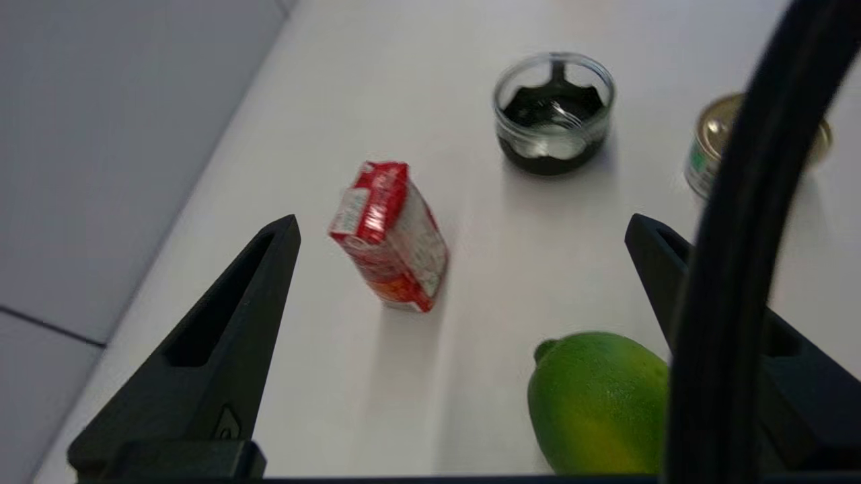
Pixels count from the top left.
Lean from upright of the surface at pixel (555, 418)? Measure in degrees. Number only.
42
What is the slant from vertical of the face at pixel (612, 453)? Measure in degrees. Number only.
57
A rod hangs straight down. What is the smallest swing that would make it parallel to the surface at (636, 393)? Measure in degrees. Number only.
85
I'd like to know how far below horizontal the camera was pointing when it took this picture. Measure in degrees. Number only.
55
